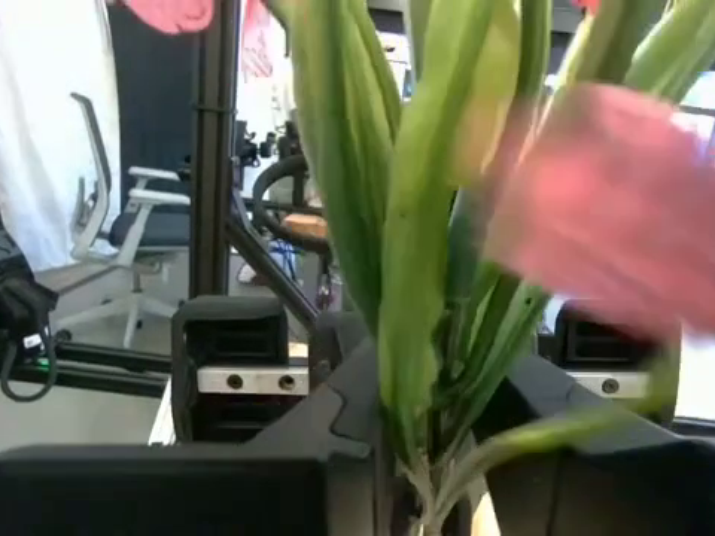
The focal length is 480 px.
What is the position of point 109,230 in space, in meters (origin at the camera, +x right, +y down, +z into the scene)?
(-1.327, -0.206, 2.712)

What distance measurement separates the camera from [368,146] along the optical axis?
74mm

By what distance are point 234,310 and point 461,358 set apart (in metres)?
0.13

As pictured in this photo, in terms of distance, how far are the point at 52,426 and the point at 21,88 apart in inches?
80.11

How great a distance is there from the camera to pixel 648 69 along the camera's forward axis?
59 mm

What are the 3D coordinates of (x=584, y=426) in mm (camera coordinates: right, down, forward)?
(29, 20, 60)

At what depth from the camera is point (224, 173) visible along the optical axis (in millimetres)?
532

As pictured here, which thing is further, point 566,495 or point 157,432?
point 157,432

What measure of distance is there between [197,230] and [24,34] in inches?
120.31

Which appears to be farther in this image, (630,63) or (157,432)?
(157,432)

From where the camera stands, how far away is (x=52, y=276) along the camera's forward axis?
320.0 cm

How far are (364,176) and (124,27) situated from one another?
329.8cm

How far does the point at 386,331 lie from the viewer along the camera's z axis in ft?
0.25

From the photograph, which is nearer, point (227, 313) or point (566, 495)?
point (566, 495)

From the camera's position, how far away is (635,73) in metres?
0.06

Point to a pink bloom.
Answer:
(697, 224)

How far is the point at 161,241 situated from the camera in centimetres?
252.4

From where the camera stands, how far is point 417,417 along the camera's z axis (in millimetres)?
78
